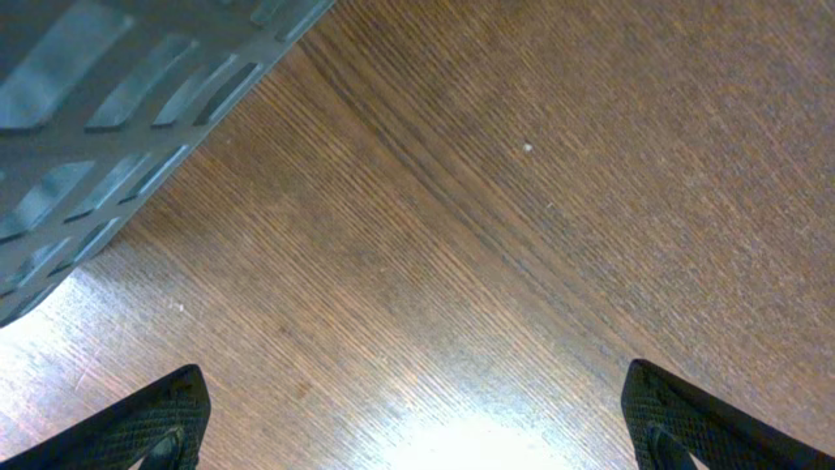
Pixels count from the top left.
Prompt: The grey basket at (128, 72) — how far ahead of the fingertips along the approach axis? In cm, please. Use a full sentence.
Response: Moving straight along its axis, the tool tip reaches the level of the grey basket at (128, 72) after 1.9 cm.

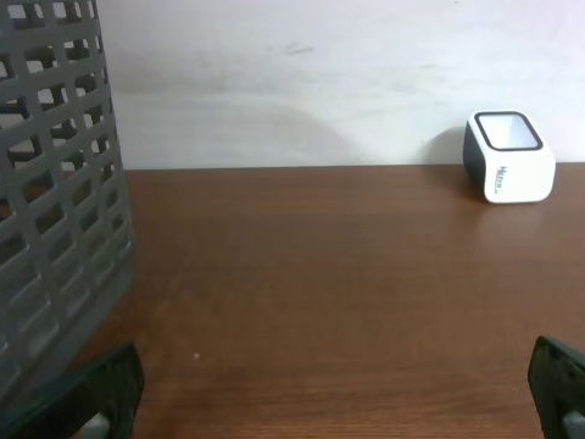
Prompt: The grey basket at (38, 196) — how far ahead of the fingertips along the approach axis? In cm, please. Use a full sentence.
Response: Moving straight along its axis, the tool tip reaches the level of the grey basket at (38, 196) after 15.8 cm.

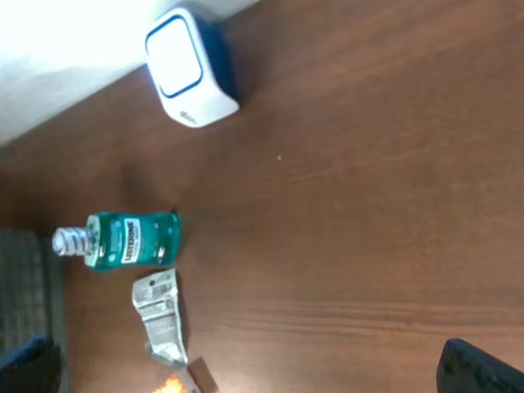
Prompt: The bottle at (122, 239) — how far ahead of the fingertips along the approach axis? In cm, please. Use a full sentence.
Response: Moving straight along its axis, the tool tip reaches the level of the bottle at (122, 239) after 36.6 cm.

